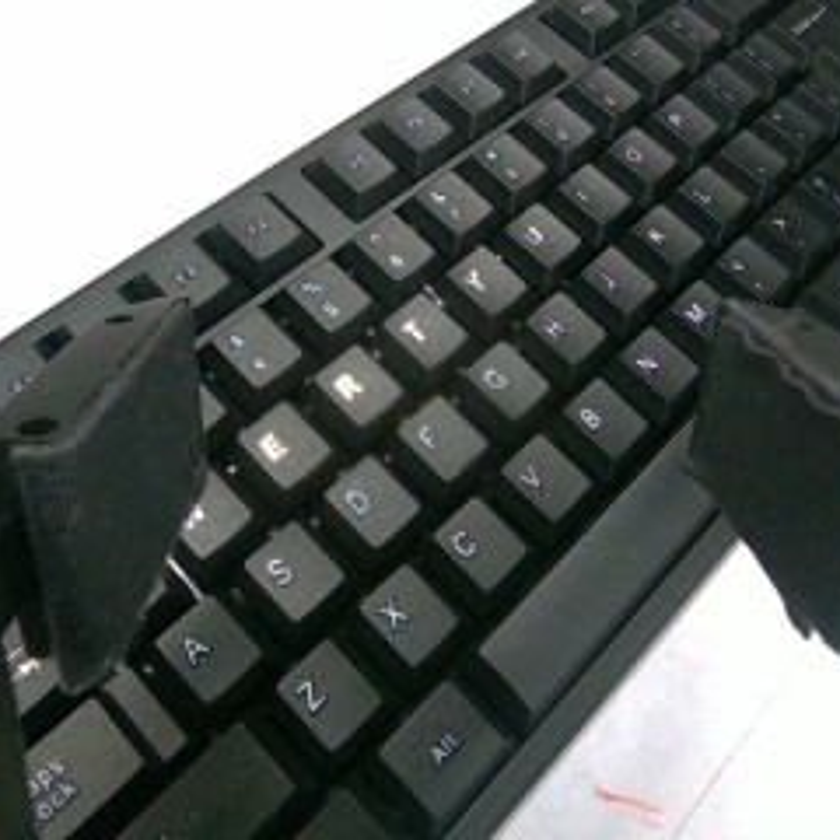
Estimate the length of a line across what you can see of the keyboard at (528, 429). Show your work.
True size: about 12.8 cm
Edges: (337, 132), (659, 632)
Apparent size = sqrt((659 - 337)^2 + (632 - 132)^2) = 595 px
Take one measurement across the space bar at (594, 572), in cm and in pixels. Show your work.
True size: about 1.5 cm
Edges: (569, 549), (631, 606)
Apparent size = sqrt((631 - 569)^2 + (606 - 549)^2) = 84 px
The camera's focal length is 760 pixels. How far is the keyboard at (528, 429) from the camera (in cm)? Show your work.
Distance from the camera = focal length * true size / apparent size = 760 * 12.8 / 595 = 16.3 cm
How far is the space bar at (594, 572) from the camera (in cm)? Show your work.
Distance from the camera = focal length * true size / apparent size = 760 * 1.5 / 84 = 13.6 cm
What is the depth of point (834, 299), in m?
0.17
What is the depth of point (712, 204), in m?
0.18
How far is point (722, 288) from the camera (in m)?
0.17
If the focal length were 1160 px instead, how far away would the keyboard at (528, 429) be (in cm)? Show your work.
Distance from the camera = focal length * true size / apparent size = 1160 * 12.8 / 595 = 25.0 cm
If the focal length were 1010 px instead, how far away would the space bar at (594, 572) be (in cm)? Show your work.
Distance from the camera = focal length * true size / apparent size = 1010 * 1.5 / 84 = 18.0 cm
